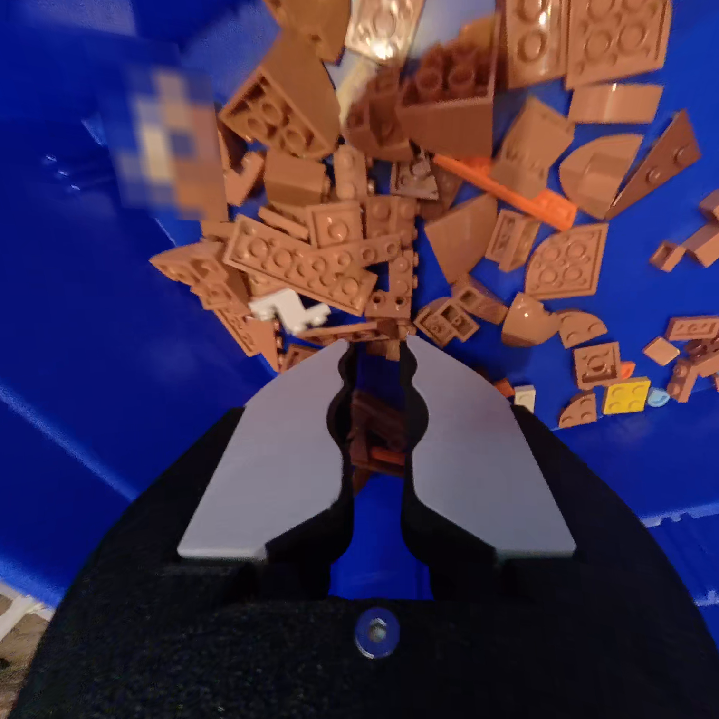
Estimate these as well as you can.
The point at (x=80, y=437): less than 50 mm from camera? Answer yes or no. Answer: No
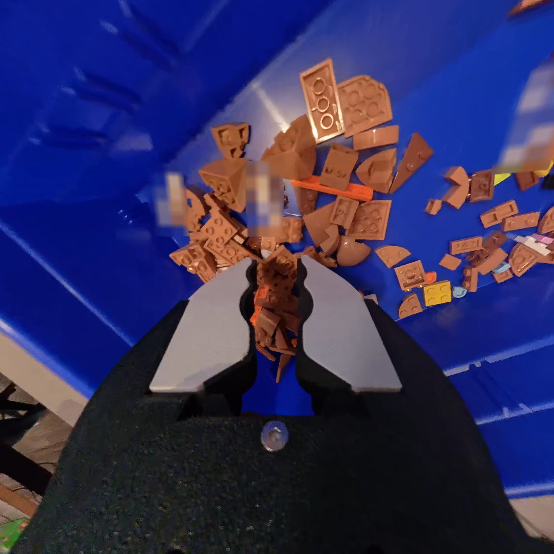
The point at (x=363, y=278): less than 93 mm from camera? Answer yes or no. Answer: No
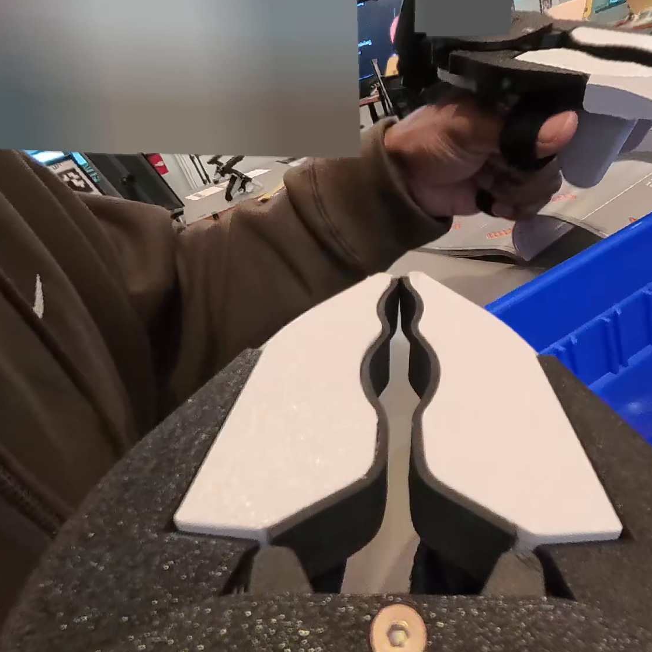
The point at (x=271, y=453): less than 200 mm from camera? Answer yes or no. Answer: Yes
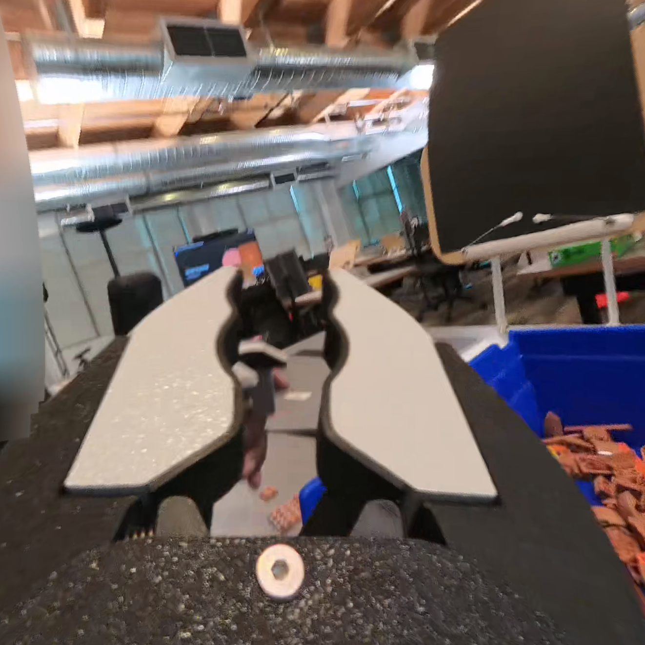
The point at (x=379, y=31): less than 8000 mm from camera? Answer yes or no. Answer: Yes
